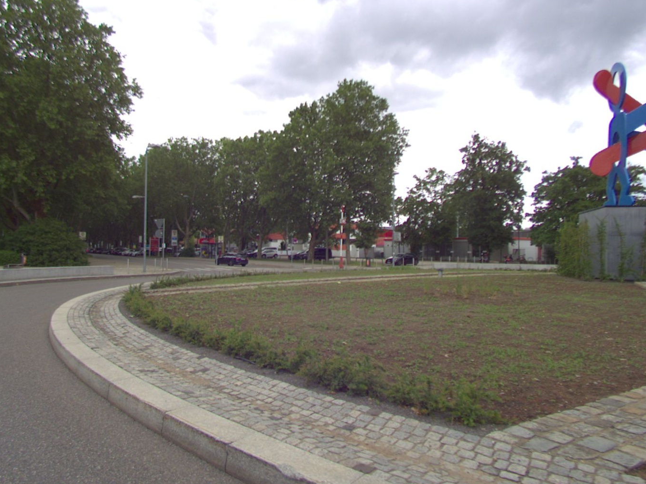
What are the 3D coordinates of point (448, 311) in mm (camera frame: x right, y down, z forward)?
(2308, 1260, 9279)

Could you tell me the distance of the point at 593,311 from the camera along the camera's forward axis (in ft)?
30.9

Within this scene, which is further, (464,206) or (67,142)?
(464,206)

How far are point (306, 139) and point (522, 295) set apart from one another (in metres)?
43.7

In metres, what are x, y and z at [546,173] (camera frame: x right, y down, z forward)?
(25.32, -7.68, 57.86)

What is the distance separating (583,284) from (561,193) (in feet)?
137

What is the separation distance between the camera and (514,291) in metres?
12.9

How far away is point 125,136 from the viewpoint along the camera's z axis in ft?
127

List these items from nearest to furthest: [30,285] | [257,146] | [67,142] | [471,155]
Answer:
[30,285] → [67,142] → [471,155] → [257,146]

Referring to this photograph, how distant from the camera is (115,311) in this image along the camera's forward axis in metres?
10.1

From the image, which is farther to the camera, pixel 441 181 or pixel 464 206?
pixel 441 181

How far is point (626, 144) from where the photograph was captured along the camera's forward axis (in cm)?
1695

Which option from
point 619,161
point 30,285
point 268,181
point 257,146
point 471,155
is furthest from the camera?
point 257,146

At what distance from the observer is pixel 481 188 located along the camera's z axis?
63.7 meters

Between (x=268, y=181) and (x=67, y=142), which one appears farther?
(x=268, y=181)

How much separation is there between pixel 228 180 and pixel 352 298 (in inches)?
2473

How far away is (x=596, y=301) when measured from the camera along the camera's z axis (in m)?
11.0

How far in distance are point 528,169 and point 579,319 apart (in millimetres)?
58561

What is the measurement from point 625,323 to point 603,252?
965cm

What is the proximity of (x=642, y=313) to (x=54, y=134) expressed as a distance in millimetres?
37851

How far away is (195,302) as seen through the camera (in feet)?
37.7

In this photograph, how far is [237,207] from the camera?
2902 inches

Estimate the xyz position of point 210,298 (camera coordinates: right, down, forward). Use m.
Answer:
(-3.01, 1.46, 12.53)
